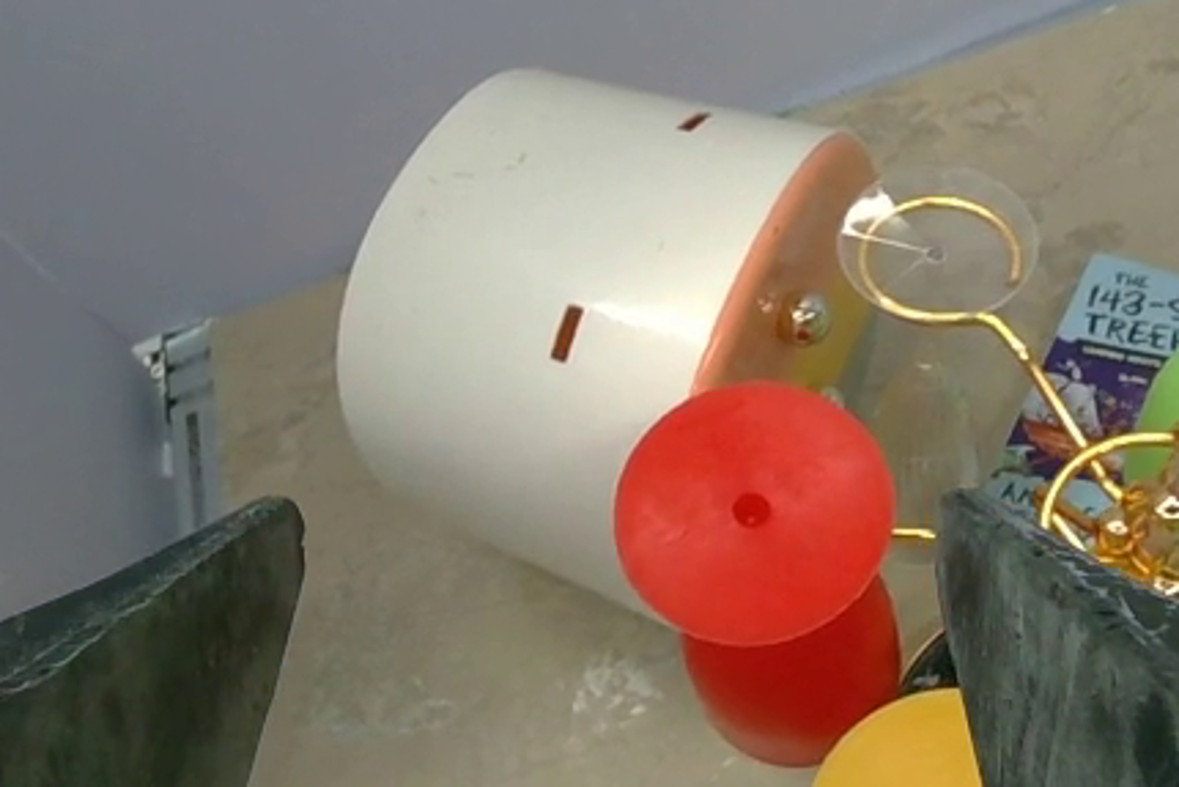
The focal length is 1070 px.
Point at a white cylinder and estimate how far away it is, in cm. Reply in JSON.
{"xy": [590, 256], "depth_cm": 41.5}
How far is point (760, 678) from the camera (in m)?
0.349
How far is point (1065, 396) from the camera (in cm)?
60.4
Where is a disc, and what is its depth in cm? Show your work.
Pixel: (755, 497)
Endpoints: (656, 610), (848, 418)
Span in the image = √((848 - 656)² + (610 - 418)²) = 272 px
Physical span ≈ 7.3 cm
Distance = focal length · physical span / span in the image = 1070 · 7.3 / 272 = 28.7 cm
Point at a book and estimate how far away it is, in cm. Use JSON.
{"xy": [1133, 313], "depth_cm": 62.3}
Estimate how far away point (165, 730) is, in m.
0.107
